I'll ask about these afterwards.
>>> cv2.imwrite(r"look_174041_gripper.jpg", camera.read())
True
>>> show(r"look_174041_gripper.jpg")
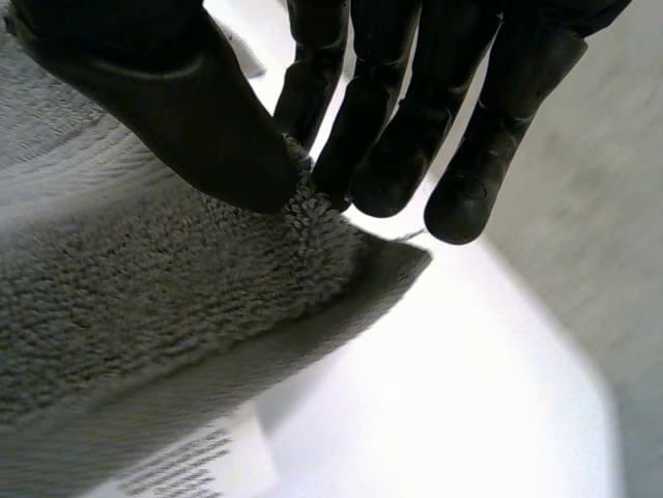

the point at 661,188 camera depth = 48.9 centimeters
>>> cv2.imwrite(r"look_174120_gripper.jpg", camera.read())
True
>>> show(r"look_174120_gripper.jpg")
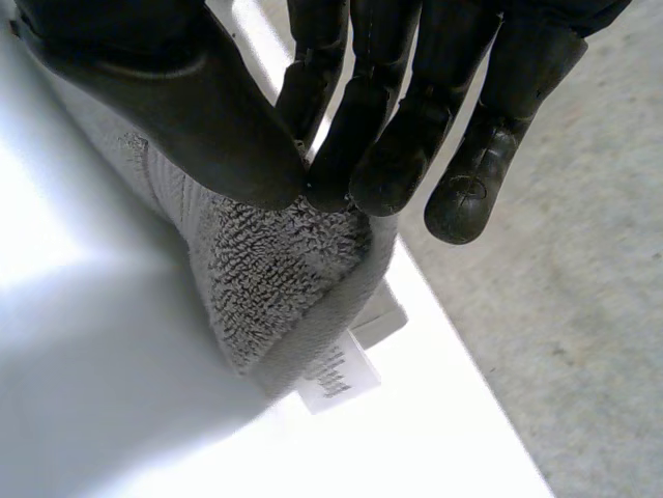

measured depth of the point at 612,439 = 50.8 centimeters
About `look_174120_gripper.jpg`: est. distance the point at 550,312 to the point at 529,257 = 7.7 centimeters
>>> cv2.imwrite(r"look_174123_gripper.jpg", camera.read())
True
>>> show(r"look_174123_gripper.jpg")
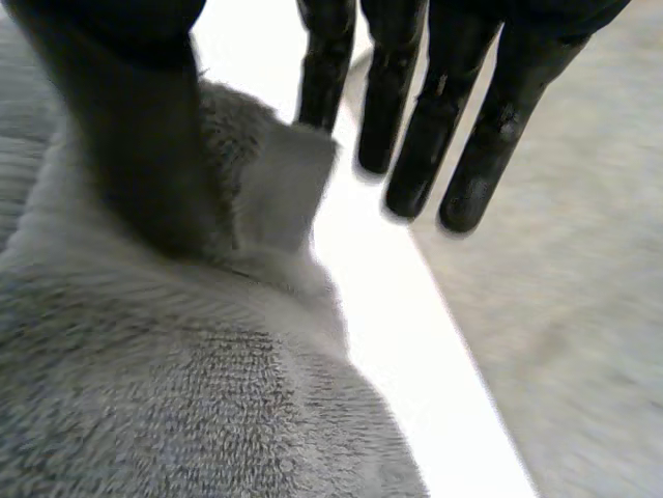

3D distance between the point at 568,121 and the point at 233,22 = 46.3 centimeters
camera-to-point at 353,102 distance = 78.8 centimeters
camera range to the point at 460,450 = 36.7 centimeters
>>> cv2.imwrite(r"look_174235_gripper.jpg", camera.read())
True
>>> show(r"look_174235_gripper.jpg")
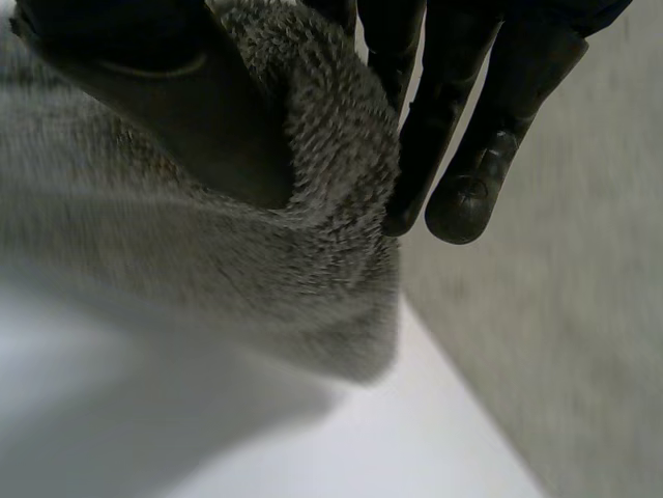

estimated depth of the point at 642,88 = 47.4 centimeters
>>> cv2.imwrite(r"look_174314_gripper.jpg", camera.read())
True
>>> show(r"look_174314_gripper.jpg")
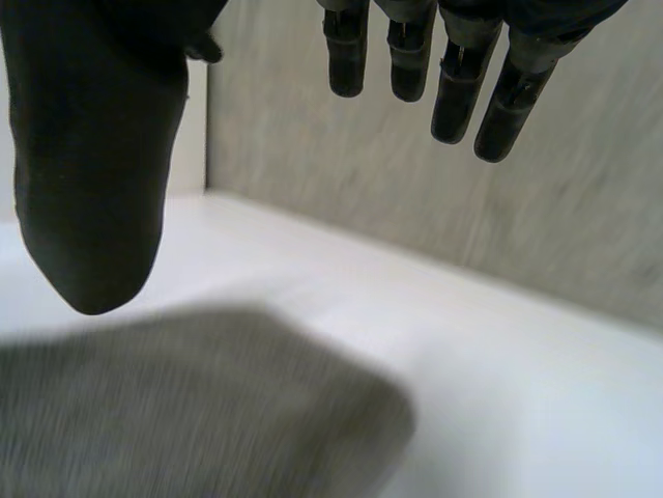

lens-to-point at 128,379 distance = 30.8 centimeters
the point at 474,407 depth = 32.5 centimeters
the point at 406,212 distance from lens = 63.9 centimeters
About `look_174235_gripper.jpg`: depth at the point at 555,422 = 52.4 centimeters
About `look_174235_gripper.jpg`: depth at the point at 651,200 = 47.3 centimeters
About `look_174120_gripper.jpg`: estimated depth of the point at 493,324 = 57.6 centimeters
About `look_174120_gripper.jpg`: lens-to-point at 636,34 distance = 49.7 centimeters
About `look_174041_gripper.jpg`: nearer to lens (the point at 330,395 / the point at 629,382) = the point at 330,395
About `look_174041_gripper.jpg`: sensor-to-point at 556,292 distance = 58.2 centimeters
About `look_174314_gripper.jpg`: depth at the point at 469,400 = 33.1 centimeters
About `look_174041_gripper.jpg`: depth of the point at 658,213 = 49.6 centimeters
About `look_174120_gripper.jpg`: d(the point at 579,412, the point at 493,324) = 14.9 centimeters
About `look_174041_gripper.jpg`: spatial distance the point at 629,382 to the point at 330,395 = 54.0 centimeters
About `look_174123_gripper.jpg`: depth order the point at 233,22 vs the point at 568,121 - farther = the point at 568,121
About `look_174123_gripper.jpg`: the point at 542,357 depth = 51.5 centimeters
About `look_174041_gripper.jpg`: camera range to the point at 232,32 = 48.2 centimeters
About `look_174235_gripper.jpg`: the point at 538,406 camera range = 53.3 centimeters
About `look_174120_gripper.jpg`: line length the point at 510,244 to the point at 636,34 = 29.4 centimeters
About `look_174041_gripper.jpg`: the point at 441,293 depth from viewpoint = 41.1 centimeters
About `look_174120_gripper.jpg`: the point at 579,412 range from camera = 52.6 centimeters
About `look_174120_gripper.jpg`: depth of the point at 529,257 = 55.3 centimeters
